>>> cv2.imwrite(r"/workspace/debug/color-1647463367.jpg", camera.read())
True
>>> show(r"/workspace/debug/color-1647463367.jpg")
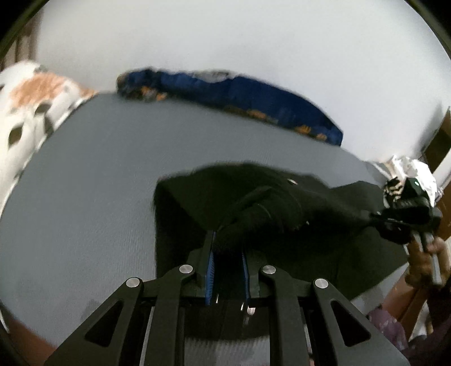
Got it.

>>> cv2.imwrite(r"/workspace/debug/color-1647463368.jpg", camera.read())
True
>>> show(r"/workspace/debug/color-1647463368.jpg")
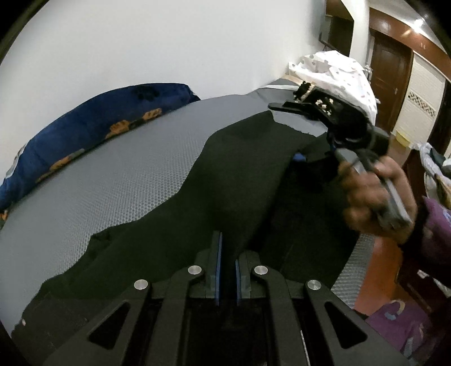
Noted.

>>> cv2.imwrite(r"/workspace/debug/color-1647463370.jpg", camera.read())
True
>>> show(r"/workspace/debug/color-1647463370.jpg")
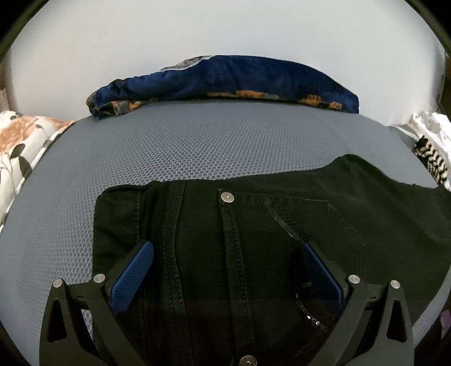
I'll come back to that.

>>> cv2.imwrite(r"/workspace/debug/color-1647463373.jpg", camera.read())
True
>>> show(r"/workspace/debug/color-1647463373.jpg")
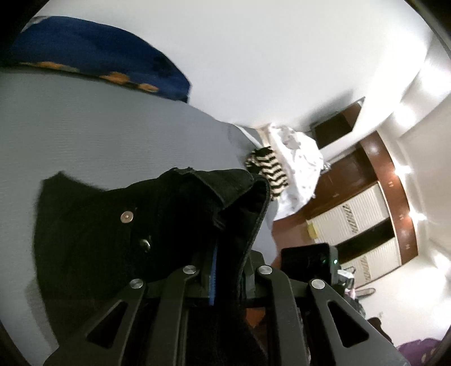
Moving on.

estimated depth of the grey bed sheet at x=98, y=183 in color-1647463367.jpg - 200 millimetres
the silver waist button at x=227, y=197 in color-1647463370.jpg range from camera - 131 millimetres
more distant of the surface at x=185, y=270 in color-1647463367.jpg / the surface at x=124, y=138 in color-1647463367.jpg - The surface at x=124, y=138 in color-1647463367.jpg
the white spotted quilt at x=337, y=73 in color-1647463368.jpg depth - 726 millimetres
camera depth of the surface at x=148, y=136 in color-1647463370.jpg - 256 millimetres
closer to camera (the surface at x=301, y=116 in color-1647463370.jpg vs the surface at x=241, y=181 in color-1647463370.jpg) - The surface at x=241, y=181 in color-1647463370.jpg
